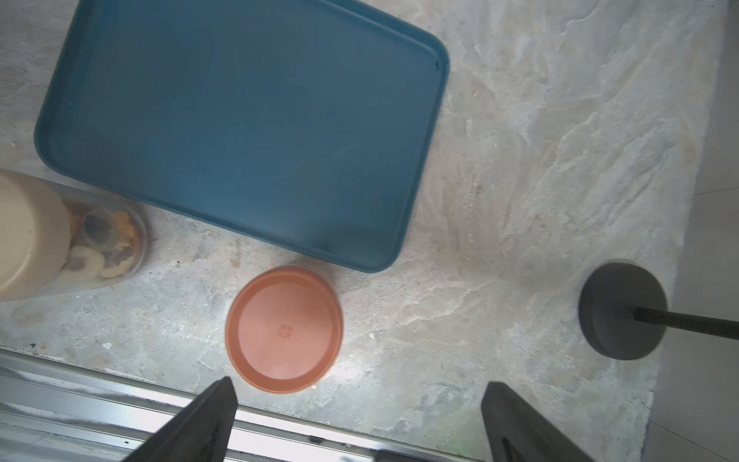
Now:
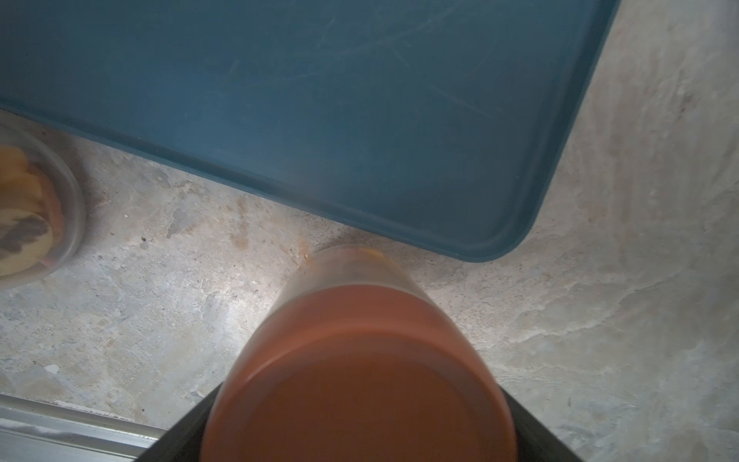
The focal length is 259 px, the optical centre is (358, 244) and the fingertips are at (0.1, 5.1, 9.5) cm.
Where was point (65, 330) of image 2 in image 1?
[120, 319]
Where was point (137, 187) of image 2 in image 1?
[178, 232]
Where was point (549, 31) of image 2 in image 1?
[400, 155]
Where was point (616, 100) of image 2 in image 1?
[442, 188]
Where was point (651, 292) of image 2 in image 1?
[480, 292]
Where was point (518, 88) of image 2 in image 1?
[387, 181]
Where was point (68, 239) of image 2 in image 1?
[138, 261]
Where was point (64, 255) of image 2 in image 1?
[133, 270]
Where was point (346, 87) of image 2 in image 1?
[296, 182]
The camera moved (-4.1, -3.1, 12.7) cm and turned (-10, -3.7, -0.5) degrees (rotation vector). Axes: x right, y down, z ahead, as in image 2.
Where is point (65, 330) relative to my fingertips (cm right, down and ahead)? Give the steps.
Same point in image 1: (120, 319)
Lens distortion: small
Corrected for the turn = (120, 319) rotated by (10, 3.7, 0.5) degrees = (156, 267)
Shift in x = 156 - 65 = 91 px
Pixels from centre = 156 - 358 = -202 px
Depth = (focal length * move right - pixels from centre * move ahead) / shift = (259 * (-4.1) - (-202) * 12.7) / 91 = (-1061.9 - (-2565.4)) / 91 = 1503.5 / 91 = 16.5 cm
Right of the camera ≈ -18.7 cm
Down from the camera ≈ 5.1 cm
Offset = (right, down, depth) - fingertips = (-18.7, 5.1, 16.5) - (0.1, 5.1, 9.5) = (-18.8, 0.0, 7.0) cm
Would the fingertips close on that exact spot? no
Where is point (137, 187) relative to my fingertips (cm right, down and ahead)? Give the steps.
Same point in image 1: (178, 232)
Lens distortion: small
Corrected for the turn = (178, 232) rotated by (10, 3.7, 0.5) degrees = (198, 186)
Shift in x = 198 - 137 = 61 px
Pixels from centre = 198 - 358 = -160 px
Depth = (focal length * move right - pixels from centre * move ahead) / shift = (259 * (-4.1) - (-160) * 12.7) / 61 = (-1061.9 - (-2032)) / 61 = 970.1 / 61 = 15.9 cm
Right of the camera ≈ -13.5 cm
Down from the camera ≈ -3.3 cm
Offset = (right, down, depth) - fingertips = (-13.5, -3.3, 15.9) - (0.1, 5.1, 9.5) = (-13.6, -8.4, 6.4) cm
Would the fingertips close on that exact spot? no
